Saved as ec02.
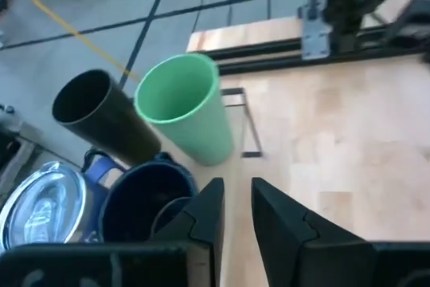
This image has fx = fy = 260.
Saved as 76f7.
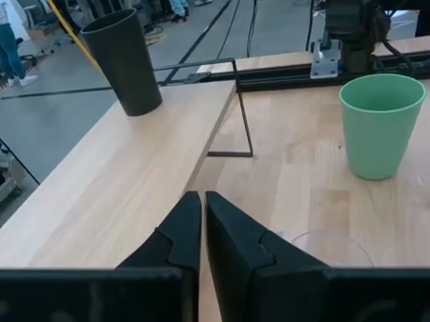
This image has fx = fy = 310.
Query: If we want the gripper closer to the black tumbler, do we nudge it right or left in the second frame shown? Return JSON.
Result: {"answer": "left"}
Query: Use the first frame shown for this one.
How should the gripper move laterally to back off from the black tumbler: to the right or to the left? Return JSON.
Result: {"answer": "right"}
